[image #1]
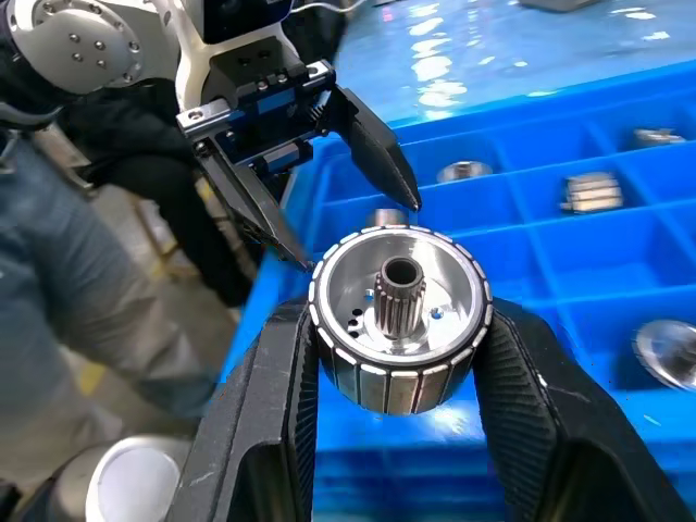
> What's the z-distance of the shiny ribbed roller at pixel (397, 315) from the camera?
About 79 millimeters.
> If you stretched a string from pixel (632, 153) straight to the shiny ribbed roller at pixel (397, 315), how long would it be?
About 210 millimeters.
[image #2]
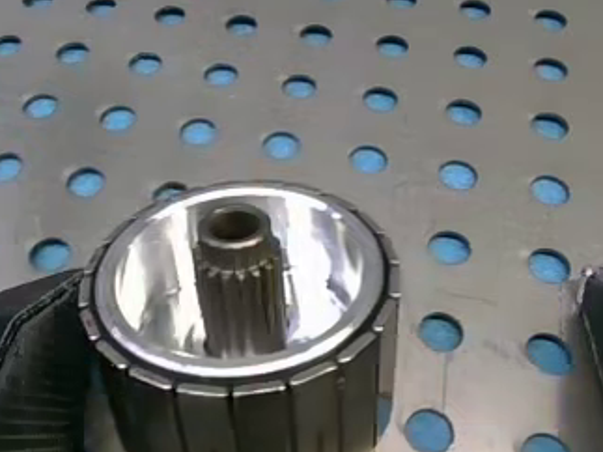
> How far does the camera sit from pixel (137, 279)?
About 90 millimeters.
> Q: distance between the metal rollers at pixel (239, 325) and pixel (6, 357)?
About 25 millimeters.
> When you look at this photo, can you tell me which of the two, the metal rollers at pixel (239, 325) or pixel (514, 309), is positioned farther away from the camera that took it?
Pixel (514, 309).
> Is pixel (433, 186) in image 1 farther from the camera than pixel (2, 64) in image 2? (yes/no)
Yes.
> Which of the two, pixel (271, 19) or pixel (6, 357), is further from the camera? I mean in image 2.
Pixel (271, 19).
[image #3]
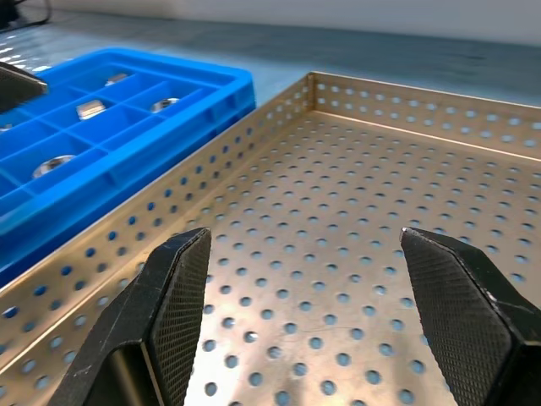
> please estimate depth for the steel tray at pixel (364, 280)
About 192 millimeters.
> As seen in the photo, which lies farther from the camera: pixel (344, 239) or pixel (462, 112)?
Pixel (462, 112).
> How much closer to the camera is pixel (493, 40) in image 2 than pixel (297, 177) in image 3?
118 millimeters.
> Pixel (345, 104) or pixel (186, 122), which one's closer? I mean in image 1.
Pixel (186, 122).
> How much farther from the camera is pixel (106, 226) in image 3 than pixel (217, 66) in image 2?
53 millimeters.
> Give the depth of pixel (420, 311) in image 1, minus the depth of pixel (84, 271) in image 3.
-114 millimeters.
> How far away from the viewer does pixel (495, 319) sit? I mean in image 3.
About 61 millimeters.
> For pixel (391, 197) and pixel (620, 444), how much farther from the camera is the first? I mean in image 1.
About 141 millimeters.
